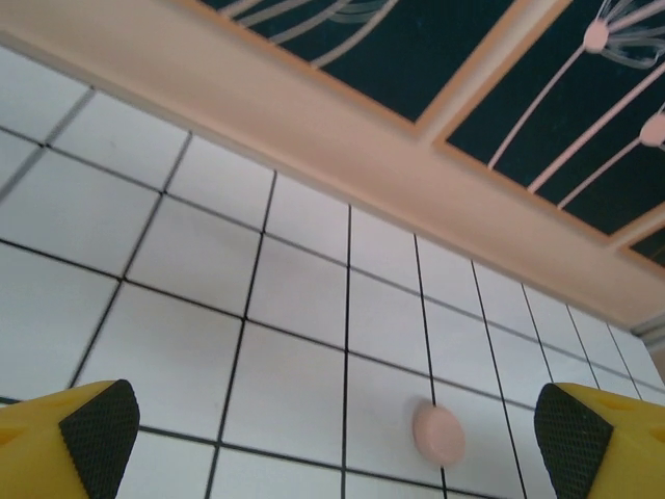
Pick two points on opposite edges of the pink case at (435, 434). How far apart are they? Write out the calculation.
Actual size: about 4.7 cm
Endpoints: (418, 452), (454, 416)
Size in the image = sqrt((454 - 418)^2 + (452 - 416)^2) = 51 px
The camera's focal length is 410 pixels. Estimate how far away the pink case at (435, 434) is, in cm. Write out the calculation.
Distance from the camera = focal length * actual size / size in the image = 410 * 4.7 / 51 = 37.8 cm
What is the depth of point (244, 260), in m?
0.38
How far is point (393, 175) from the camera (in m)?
0.52
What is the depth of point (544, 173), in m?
0.51
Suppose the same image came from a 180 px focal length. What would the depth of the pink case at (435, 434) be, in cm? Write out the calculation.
Distance from the camera = focal length * actual size / size in the image = 180 * 4.7 / 51 = 16.6 cm
